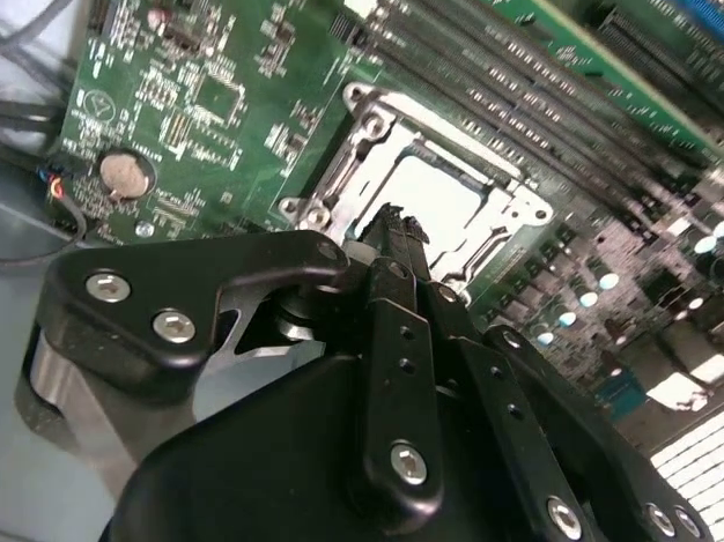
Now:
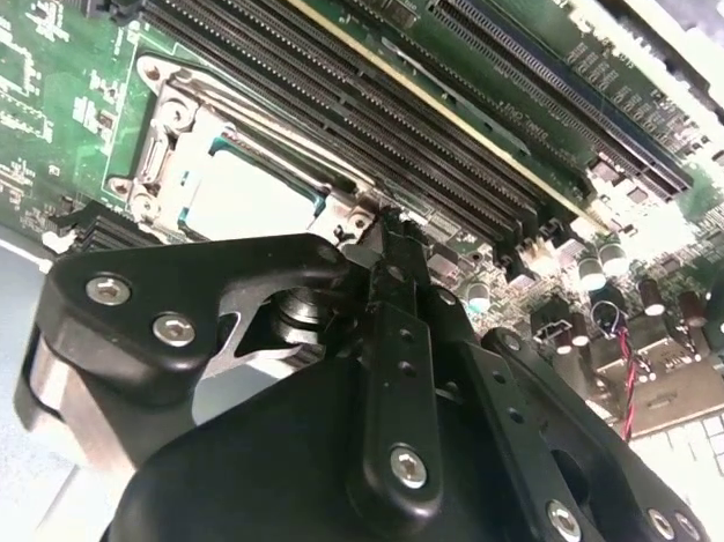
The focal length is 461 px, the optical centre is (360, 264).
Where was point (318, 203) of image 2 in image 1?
[482, 199]
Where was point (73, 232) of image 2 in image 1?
hidden
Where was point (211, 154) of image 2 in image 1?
[396, 162]
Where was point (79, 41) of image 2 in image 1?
[294, 75]
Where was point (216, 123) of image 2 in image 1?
[407, 133]
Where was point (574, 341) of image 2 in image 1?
[690, 305]
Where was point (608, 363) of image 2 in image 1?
[723, 320]
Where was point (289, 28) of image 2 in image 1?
[484, 51]
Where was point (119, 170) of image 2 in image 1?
[293, 190]
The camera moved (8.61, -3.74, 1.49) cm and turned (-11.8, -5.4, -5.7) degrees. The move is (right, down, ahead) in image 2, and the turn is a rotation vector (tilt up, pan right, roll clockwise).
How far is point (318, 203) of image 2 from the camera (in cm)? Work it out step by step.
In image 1: (482, 199)
Lens distortion: small
Without the rotation = (482, 199) rotated by (11.8, 5.4, 5.7) degrees = (549, 110)
Shift in x = 549 - 318 = 231 px
Pixels from centre = 549 - 360 = 189 px
Depth = (focal length * move right - pixels from centre * move ahead) / shift = (461 * 8.61 - 189 * 1.49) / 231 = (3969.21 - 281.61) / 231 = 3687.6 / 231 = 16.0 cm
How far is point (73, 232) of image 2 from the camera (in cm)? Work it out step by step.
In image 1: hidden, so can't triangulate
Depth: about 18.4 cm
